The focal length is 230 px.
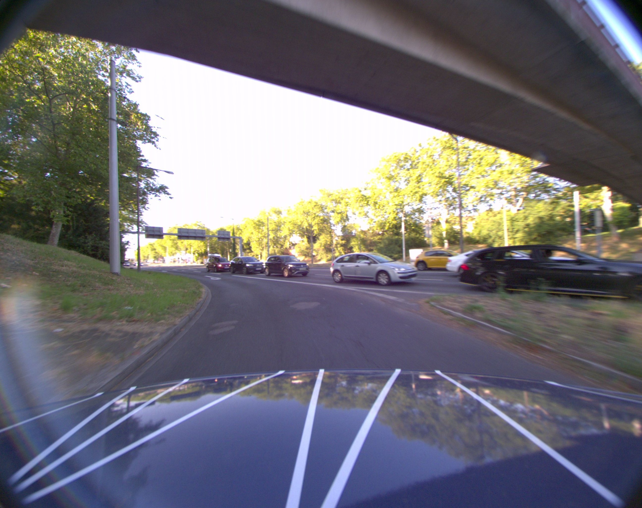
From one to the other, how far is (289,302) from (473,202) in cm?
4035

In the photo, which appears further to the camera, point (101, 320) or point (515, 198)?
point (515, 198)

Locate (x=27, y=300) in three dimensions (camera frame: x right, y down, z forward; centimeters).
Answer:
(-631, 94, 483)

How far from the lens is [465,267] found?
7386 mm

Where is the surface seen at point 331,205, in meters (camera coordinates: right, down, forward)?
(2.31, -13.34, 59.02)

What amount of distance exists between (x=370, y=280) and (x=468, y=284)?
3.67 metres

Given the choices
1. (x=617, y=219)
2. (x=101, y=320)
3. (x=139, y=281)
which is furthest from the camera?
(x=617, y=219)

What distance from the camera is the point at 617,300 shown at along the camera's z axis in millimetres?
5122

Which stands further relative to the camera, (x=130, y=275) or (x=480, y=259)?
(x=130, y=275)

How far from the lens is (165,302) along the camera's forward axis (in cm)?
625

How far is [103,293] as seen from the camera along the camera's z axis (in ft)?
24.7

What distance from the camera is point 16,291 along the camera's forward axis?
5052 mm

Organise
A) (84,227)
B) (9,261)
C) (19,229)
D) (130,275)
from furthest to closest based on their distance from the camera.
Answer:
(84,227) → (19,229) → (130,275) → (9,261)

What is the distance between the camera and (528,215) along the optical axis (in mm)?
33561

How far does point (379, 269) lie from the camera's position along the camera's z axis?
9547 millimetres

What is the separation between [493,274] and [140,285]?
14078 millimetres

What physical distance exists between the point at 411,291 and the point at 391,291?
2.30 ft

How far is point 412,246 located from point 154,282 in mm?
46382

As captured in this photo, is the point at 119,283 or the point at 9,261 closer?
the point at 9,261

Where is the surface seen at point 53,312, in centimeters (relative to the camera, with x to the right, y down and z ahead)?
(-543, 113, 456)

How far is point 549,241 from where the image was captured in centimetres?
3157

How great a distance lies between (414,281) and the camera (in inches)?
365

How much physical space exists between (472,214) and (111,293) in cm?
5228
